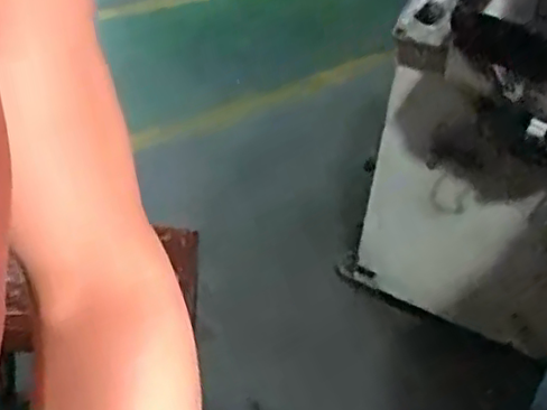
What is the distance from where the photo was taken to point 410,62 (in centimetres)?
125.3

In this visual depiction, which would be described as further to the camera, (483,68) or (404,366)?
(404,366)

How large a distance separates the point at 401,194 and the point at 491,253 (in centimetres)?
21.3

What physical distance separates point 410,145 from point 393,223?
0.19m

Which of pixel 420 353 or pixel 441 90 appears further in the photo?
pixel 420 353

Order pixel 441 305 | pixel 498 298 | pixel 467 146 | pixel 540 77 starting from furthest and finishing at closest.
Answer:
pixel 441 305 > pixel 498 298 > pixel 467 146 > pixel 540 77

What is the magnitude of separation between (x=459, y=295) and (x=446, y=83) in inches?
17.95

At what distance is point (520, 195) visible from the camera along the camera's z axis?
113.1 cm

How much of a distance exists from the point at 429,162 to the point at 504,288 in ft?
0.90

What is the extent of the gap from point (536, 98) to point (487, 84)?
105 mm

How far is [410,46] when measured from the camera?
4.073ft

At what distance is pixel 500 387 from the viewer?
4.246 feet

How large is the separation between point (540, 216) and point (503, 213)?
0.11m

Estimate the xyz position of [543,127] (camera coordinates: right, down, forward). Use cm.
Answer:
(39.7, -11.4, 101.8)

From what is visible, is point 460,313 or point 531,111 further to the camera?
point 460,313

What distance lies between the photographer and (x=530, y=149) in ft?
3.46

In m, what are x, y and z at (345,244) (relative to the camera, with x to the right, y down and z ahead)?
(0.172, 0.095, 1.680)

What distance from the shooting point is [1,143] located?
280 millimetres

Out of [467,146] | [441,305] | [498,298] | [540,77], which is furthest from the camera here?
[441,305]

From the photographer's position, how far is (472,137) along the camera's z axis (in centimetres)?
117.0

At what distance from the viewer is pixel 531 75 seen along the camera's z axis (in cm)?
103.2

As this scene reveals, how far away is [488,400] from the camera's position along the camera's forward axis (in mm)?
1312

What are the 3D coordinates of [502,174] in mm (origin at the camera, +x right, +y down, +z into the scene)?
(374, -50, 1135)
